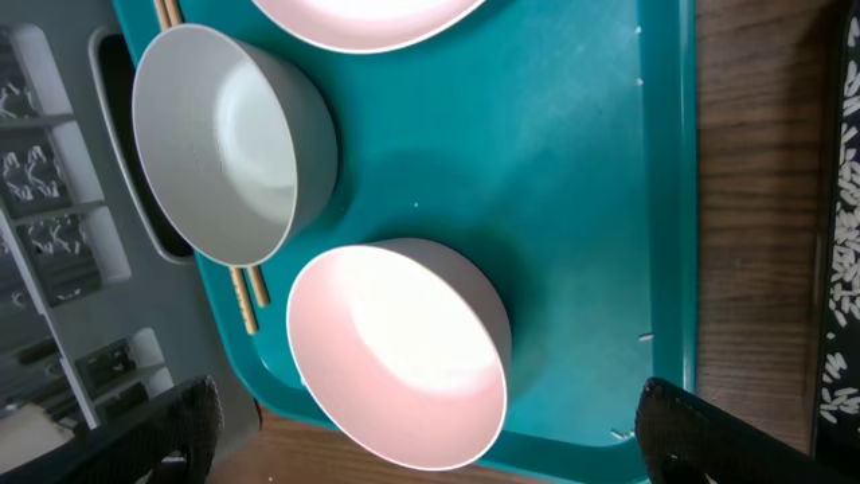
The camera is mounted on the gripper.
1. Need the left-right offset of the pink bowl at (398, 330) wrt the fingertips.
17 millimetres left
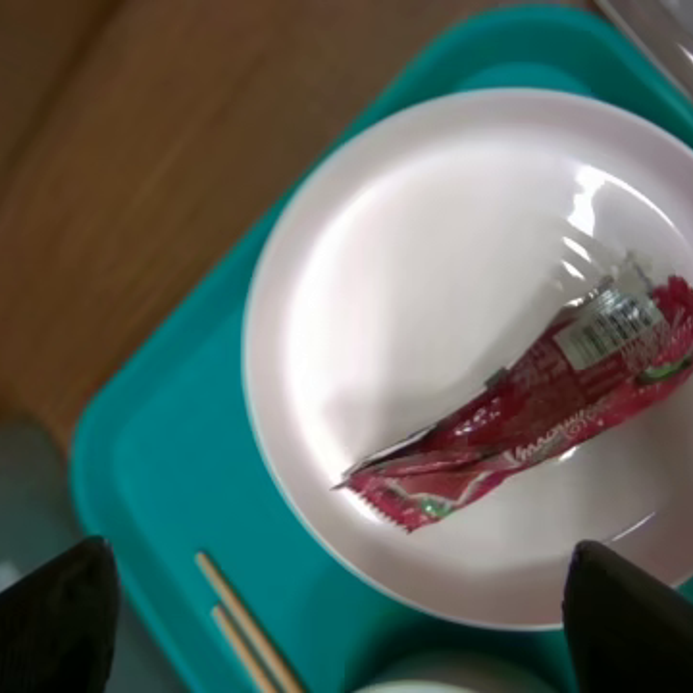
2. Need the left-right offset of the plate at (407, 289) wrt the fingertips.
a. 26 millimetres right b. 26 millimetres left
a
